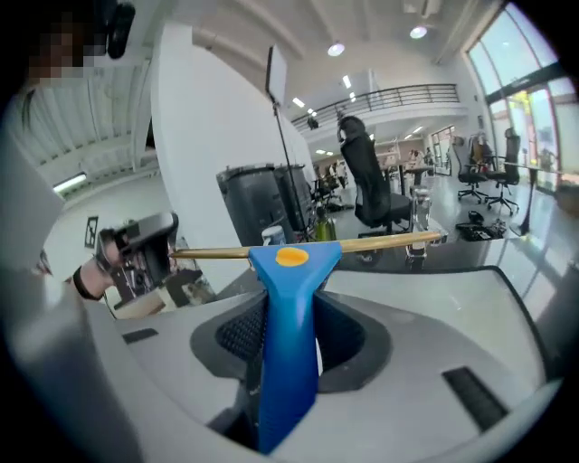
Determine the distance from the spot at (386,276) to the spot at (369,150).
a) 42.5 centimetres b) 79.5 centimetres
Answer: b
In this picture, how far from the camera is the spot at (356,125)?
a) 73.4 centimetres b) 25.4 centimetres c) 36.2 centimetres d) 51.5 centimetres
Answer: a
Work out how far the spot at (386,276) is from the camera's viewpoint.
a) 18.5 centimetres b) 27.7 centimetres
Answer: b
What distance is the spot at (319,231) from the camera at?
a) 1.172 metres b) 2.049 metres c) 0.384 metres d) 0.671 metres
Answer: c
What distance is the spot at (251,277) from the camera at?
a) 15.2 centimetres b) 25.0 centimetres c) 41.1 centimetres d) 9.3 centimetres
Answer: c
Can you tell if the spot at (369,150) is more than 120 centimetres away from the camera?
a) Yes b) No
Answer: b
